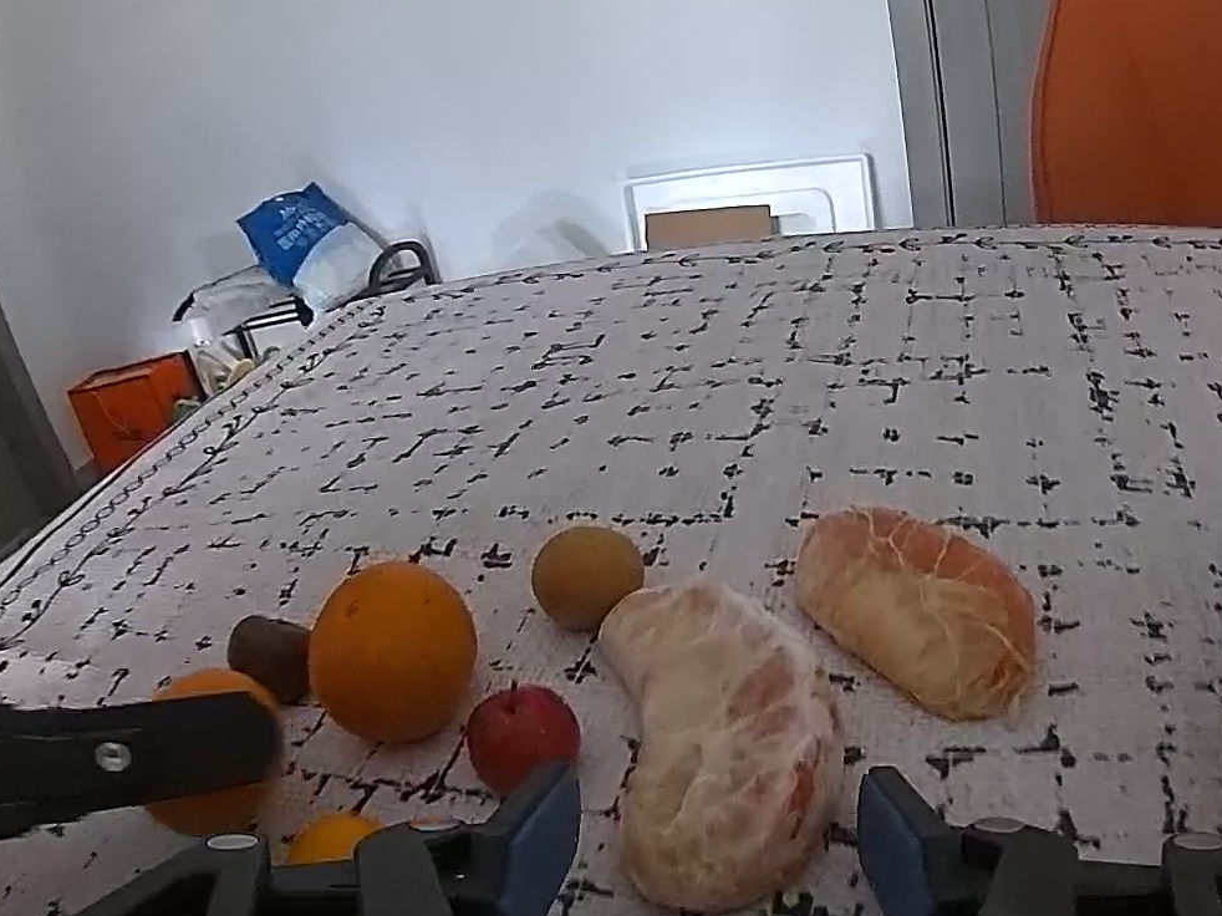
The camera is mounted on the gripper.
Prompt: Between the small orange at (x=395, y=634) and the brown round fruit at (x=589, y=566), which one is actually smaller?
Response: the brown round fruit

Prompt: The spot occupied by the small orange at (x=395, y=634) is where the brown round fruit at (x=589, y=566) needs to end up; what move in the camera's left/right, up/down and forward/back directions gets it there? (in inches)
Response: left: 1.5 inches; down: 0.6 inches; back: 1.2 inches

